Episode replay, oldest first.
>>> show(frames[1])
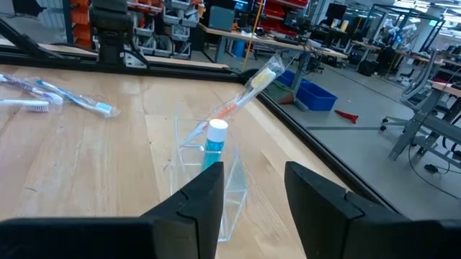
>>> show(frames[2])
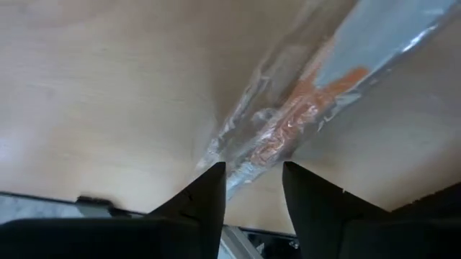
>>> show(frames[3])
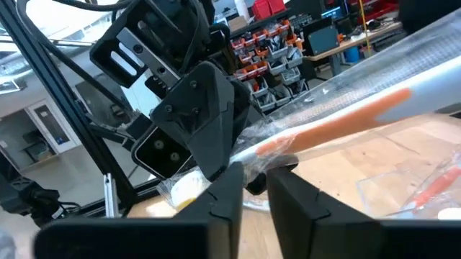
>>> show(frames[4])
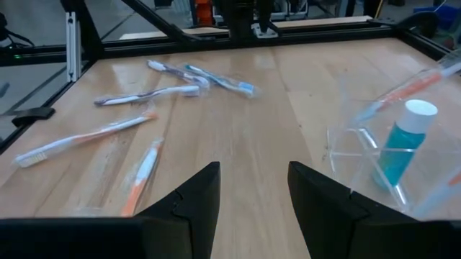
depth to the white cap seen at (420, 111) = 18.3 centimeters
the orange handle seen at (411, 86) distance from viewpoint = 22.5 centimeters
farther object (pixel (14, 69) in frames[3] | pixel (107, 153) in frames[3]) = pixel (14, 69) in frames[3]
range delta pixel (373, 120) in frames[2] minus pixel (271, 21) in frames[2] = 2.7 centimeters
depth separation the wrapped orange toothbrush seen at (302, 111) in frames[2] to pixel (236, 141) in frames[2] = 2.2 centimeters
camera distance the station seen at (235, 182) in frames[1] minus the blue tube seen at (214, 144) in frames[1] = 6.0 centimeters
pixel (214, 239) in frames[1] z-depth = 8.2 centimeters
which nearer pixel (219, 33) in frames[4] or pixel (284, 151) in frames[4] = pixel (284, 151) in frames[4]
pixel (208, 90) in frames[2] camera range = 8.7 centimeters
